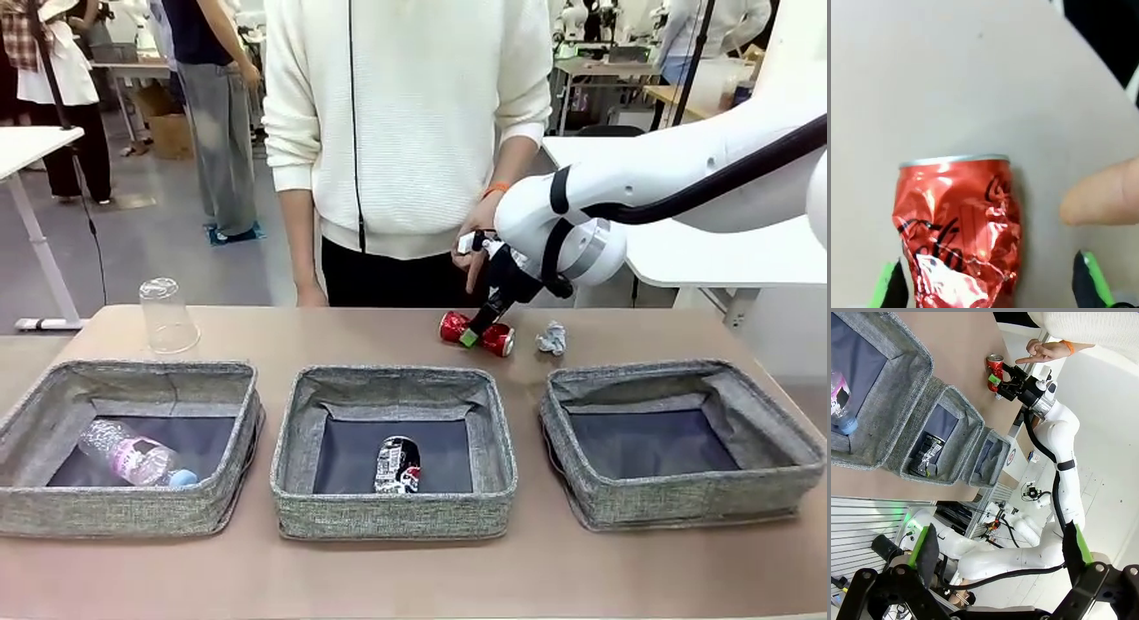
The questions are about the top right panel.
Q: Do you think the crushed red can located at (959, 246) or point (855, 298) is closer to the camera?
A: The crushed red can located at (959, 246).
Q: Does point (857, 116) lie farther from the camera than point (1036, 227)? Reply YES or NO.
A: YES.
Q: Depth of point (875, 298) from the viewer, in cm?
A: 11.1 cm.
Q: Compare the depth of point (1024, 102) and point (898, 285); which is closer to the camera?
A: Point (898, 285).
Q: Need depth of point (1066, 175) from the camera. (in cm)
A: 15.9 cm.
